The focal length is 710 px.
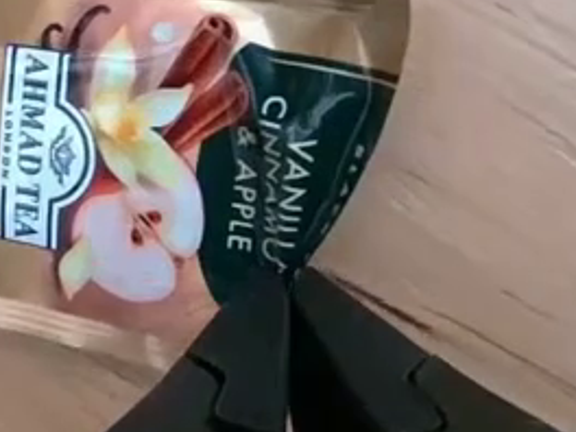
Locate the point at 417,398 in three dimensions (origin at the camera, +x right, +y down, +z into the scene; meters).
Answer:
(0.012, 0.017, 0.067)

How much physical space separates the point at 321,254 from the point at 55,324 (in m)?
0.049

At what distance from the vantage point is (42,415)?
0.420 feet

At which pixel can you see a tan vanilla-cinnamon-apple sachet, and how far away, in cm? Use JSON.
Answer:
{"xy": [151, 158], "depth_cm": 10.9}

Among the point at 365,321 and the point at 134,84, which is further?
the point at 134,84

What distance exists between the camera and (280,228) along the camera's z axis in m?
0.106

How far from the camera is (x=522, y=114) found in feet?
0.320

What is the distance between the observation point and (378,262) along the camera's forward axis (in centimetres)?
10.7

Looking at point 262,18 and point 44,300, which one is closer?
point 262,18

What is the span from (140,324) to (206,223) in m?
0.022

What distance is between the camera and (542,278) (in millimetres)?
102

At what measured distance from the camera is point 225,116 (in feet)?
0.342

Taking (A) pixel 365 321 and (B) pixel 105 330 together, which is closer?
(A) pixel 365 321

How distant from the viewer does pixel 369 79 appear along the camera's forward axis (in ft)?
0.323

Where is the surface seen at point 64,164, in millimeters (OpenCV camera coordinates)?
(-37, -8, 113)

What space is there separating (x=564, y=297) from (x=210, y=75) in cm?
5.9

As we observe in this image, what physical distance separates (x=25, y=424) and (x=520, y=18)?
10.9cm

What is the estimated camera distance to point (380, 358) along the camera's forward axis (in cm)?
7.5
